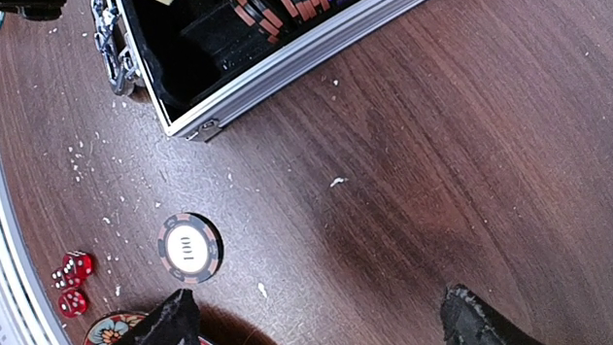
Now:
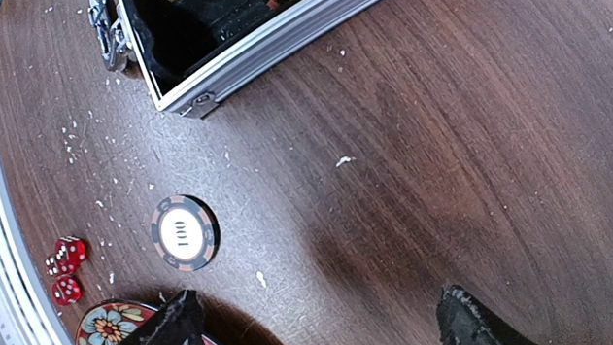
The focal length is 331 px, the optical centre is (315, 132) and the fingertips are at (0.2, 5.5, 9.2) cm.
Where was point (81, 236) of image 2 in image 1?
[87, 251]
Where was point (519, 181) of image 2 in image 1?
[498, 197]
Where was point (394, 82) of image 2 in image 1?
[383, 109]
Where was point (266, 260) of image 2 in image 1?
[267, 273]
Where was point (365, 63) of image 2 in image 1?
[356, 92]
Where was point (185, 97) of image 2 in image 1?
[192, 124]
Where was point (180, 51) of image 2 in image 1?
[186, 79]
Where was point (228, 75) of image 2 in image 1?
[232, 104]
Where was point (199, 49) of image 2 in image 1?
[203, 77]
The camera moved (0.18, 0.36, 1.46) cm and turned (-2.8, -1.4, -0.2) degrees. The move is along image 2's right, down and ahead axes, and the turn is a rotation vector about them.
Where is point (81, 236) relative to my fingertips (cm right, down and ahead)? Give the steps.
In image 1: (87, 251)
Lens distortion: large, but it mostly cancels out here
Without the rotation = (87, 251) rotated by (2.8, 1.4, 0.2) degrees = (102, 231)
Disparity in x = 102 - 81 = 21 px
Pixels from centre = 102 - 315 = -213 px
Depth = (focal length · move right - pixels from centre · move ahead) / disparity = (331 · 0.18 - (-213) · 1.46) / 21 = (59.58 - (-310.98)) / 21 = 370.56 / 21 = 17.6 cm
Right of the camera ≈ -15.8 cm
Down from the camera ≈ 7.0 cm
From the fingertips = (right, down, depth) - fingertips = (-15.8, 7.0, 17.6) - (0.2, 5.5, 9.2) = (-16.0, 1.5, 8.4) cm
If I closed now, would that point be between the fingertips? no
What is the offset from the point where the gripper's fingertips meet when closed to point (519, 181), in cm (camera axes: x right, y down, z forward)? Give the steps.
In image 1: (498, 197)
Lens distortion: too large to triangulate
Depth ≈ 12.7 cm
Right of the camera ≈ 9.1 cm
Down from the camera ≈ 2.2 cm
From the fingertips = (right, down, depth) - fingertips = (9.1, 2.2, 12.7) - (0.2, 5.5, 9.2) = (8.9, -3.3, 3.5) cm
If I closed now, would that point be between the fingertips? no
